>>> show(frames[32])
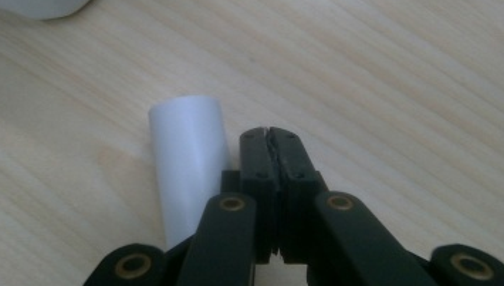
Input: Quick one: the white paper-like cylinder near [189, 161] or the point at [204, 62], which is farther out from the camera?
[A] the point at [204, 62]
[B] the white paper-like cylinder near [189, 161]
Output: A
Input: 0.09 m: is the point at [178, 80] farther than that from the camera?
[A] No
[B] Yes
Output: B
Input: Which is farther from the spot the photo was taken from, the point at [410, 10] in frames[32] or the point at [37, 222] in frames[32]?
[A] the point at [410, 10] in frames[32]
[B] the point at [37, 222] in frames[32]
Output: A
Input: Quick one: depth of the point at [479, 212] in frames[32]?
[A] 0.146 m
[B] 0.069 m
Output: A
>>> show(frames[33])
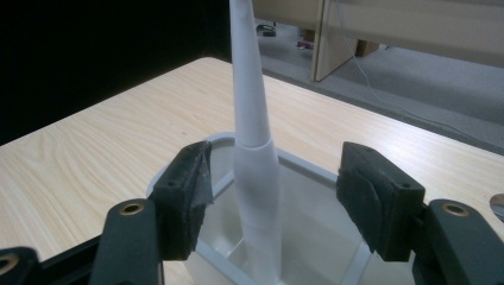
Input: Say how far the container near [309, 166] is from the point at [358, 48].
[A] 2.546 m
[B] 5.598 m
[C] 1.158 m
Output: A
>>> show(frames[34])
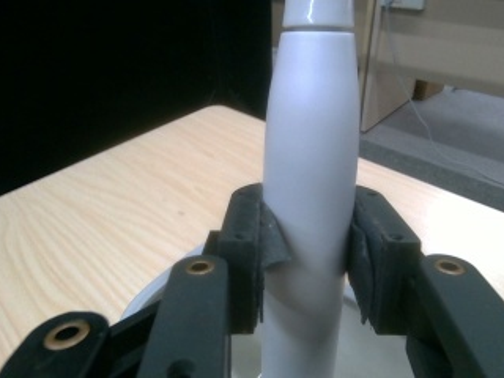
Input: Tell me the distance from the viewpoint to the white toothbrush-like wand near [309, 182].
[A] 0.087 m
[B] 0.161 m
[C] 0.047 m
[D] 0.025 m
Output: A
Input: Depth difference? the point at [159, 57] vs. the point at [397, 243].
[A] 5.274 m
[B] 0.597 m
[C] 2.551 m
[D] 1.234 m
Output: B
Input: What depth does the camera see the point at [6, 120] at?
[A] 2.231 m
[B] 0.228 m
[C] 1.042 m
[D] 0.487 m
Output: D
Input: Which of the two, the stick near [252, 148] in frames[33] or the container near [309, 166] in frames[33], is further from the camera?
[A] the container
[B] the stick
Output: A
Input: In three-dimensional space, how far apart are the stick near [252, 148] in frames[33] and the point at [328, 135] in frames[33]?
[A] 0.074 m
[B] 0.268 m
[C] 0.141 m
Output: B
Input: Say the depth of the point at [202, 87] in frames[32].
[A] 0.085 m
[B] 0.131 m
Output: B
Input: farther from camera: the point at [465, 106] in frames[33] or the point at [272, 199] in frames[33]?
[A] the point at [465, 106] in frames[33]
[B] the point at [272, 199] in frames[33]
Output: A
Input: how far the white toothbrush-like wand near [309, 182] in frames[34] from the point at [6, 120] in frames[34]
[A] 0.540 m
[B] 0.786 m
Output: A
